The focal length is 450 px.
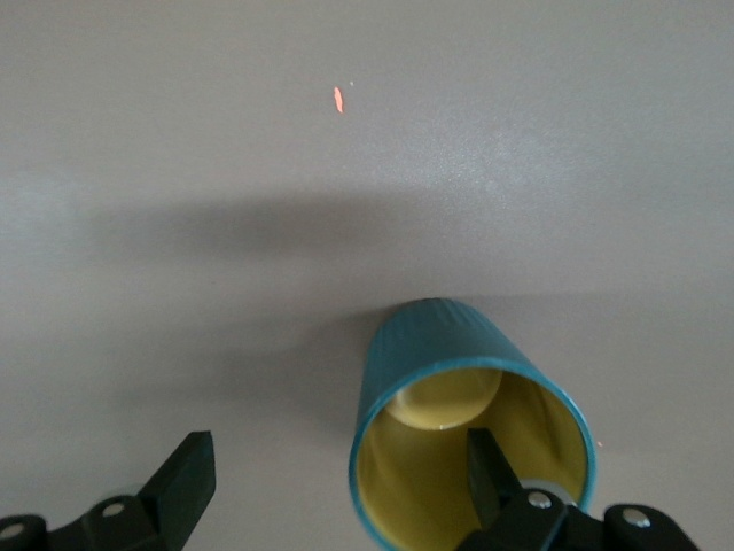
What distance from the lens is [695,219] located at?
0.22 meters

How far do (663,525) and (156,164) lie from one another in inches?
9.56

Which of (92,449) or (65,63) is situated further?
(92,449)

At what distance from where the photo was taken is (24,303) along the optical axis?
0.791ft

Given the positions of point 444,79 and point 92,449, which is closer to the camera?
point 444,79

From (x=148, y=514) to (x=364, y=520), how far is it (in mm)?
77

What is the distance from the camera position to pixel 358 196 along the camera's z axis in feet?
0.74

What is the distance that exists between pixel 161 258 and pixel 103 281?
0.115 ft

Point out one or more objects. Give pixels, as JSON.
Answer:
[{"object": "teal mug", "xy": [461, 428]}]

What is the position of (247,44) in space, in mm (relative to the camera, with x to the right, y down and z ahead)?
(-60, -113, 214)

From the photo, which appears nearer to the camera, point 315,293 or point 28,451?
point 315,293

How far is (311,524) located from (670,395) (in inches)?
8.47

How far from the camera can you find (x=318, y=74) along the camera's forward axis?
0.22 meters

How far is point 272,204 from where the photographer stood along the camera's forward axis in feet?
0.75

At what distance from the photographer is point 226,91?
218mm

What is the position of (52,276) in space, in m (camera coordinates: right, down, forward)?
(-0.172, -0.001, 0.238)

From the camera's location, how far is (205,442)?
0.14m

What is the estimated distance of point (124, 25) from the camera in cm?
21.4
